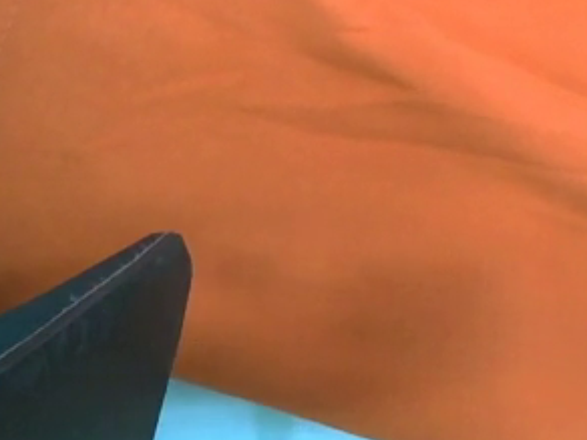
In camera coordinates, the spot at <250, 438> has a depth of 8.1 inches.
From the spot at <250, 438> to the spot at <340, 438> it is 0.9 inches.
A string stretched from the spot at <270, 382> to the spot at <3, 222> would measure 3.0 inches.
